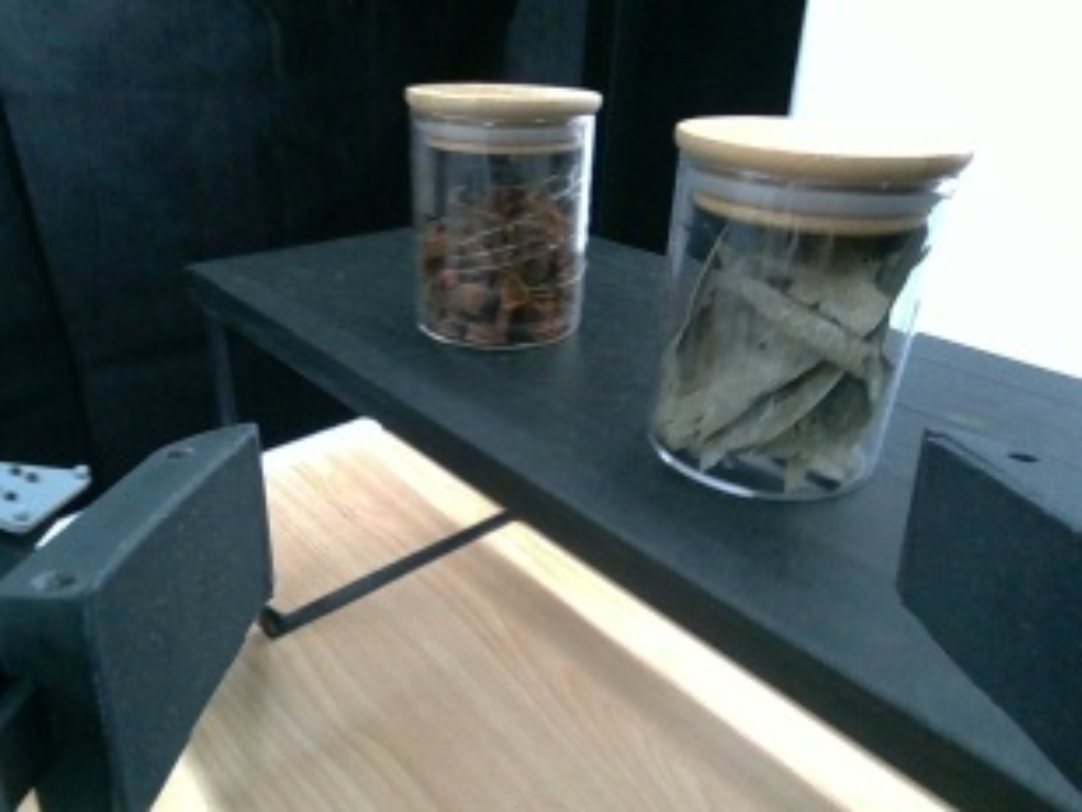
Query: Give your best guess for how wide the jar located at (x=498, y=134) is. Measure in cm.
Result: 6.1cm
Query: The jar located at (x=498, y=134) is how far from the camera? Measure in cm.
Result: 24.4cm
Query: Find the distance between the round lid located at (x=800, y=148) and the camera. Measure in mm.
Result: 159mm
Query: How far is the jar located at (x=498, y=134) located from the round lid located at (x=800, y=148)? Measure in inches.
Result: 4.4in
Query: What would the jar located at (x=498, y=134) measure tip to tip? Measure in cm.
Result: 8.7cm
